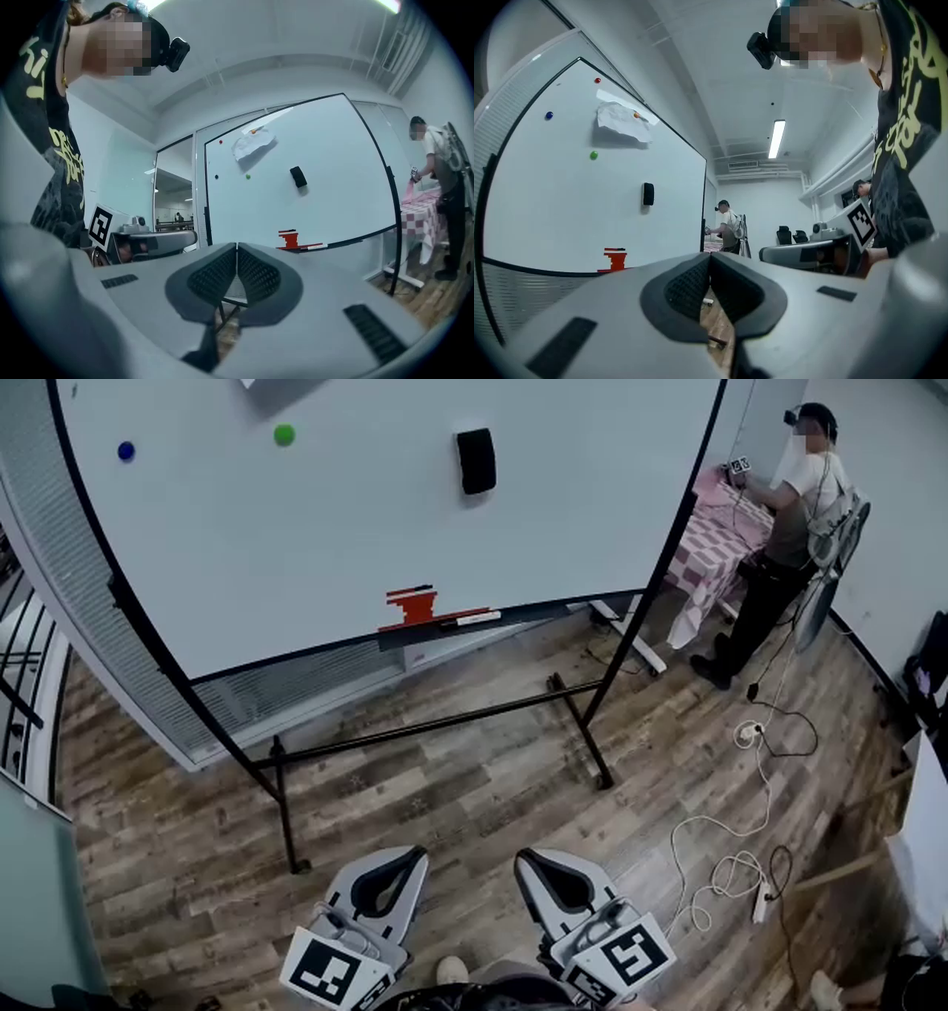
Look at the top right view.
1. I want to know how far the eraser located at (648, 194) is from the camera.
Approximately 0.526 m
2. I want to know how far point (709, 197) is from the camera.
Approximately 3.656 m
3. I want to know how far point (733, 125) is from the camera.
Approximately 3.086 m
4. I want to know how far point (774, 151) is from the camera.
Approximately 3.090 m
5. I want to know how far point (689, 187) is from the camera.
Approximately 0.866 m
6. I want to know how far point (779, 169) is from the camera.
Approximately 4.081 m
